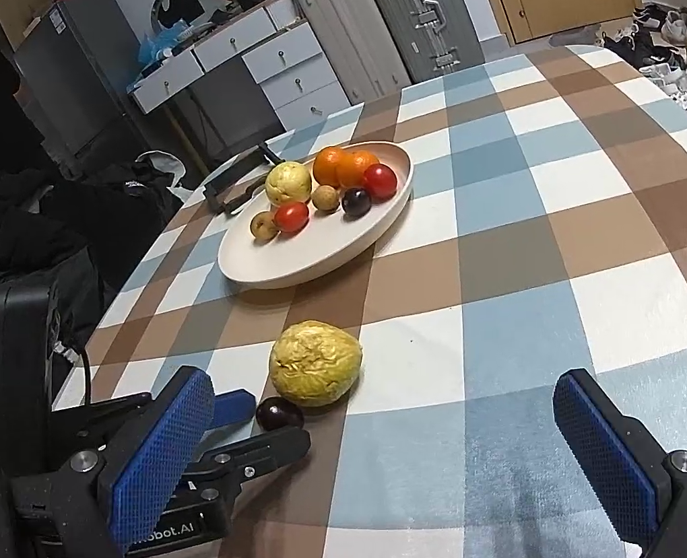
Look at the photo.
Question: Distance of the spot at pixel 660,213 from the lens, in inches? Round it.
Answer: 9 inches

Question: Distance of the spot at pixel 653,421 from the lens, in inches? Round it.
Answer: 6 inches

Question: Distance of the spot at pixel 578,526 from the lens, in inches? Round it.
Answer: 5 inches

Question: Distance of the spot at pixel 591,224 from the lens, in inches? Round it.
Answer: 10 inches

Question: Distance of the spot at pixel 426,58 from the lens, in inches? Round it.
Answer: 68 inches

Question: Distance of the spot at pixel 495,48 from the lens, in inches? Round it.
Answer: 85 inches

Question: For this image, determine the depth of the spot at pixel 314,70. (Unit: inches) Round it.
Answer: 74 inches

